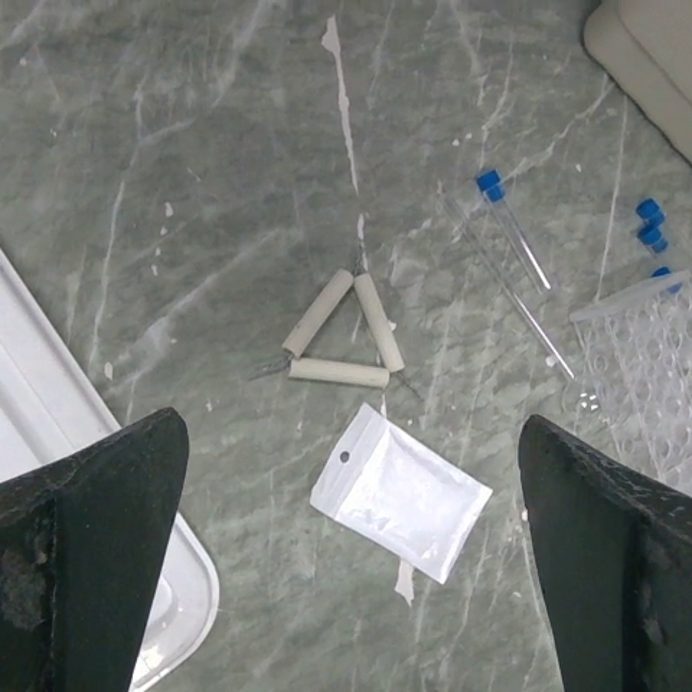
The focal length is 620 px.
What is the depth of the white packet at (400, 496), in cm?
33.3
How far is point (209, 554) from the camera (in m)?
0.300
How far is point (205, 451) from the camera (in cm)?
30.2
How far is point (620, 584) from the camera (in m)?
0.086
